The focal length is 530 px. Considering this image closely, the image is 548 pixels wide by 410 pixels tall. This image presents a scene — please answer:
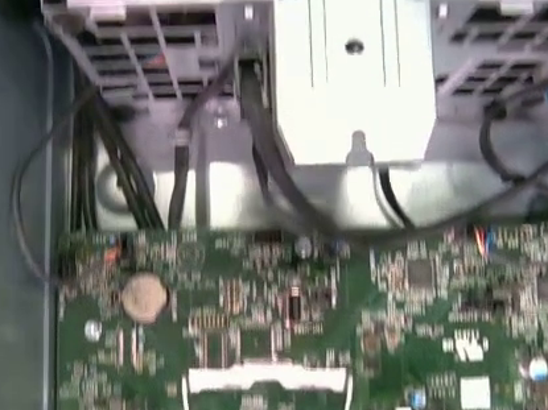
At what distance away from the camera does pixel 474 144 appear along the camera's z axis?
0.864ft

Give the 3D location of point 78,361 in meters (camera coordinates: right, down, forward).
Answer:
(-0.086, 0.069, 0.222)

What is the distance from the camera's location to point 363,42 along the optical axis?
166 mm

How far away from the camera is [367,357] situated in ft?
0.753

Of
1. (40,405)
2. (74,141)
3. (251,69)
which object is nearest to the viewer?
(251,69)

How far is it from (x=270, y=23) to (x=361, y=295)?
123mm

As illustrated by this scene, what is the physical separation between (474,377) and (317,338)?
0.072 m

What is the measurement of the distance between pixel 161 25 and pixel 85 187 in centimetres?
9.9

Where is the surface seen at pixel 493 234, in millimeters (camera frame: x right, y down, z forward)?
(98, 13, 242)

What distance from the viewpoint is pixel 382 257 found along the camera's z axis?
0.238m

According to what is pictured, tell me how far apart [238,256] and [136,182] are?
0.198 ft

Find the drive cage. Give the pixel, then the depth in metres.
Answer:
(354, 48), 0.166 metres

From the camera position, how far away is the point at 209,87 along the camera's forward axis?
0.232m

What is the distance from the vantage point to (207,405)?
0.727 ft

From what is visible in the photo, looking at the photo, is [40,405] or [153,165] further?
[153,165]

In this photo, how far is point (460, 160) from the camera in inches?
10.29

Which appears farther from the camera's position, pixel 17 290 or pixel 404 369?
pixel 404 369

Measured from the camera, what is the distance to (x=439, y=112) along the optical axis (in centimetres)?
26.8

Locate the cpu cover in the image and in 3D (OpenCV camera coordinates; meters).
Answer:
(268, 375), at (-0.002, 0.075, 0.225)
